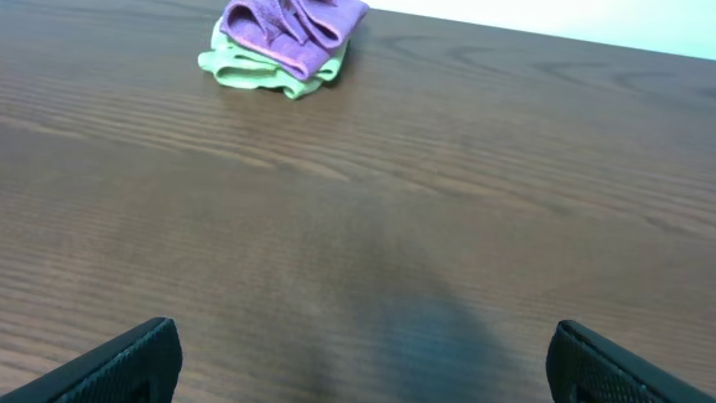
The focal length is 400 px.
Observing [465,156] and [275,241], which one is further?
[465,156]

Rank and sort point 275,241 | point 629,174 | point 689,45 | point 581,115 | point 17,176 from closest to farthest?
point 275,241 → point 17,176 → point 629,174 → point 581,115 → point 689,45

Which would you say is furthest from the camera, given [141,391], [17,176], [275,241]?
[17,176]

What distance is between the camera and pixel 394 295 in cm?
25.5

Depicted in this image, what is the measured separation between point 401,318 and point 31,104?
370 mm

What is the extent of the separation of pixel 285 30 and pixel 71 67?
0.222 m

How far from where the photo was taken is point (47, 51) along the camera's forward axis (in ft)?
1.370

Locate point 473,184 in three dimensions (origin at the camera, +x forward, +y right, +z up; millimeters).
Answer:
(331, 96, 14)

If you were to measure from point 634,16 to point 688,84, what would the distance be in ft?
0.410

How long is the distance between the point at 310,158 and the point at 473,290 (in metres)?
0.167

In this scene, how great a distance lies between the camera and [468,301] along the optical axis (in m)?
0.255

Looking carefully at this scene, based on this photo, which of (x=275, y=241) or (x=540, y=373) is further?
(x=275, y=241)

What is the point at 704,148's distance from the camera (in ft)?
1.300

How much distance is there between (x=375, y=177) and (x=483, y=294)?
0.404 ft

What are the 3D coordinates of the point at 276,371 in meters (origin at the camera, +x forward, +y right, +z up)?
(0.217, -0.044, -0.092)

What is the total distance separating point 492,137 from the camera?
37.8cm

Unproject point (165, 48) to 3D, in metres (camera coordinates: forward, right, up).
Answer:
(0.439, -0.211, 0.167)

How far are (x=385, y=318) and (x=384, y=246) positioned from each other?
0.054m

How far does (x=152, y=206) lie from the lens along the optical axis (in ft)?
0.946

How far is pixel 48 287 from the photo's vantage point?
0.240m

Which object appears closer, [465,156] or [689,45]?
[465,156]

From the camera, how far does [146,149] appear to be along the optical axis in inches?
12.89

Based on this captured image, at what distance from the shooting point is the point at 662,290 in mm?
273
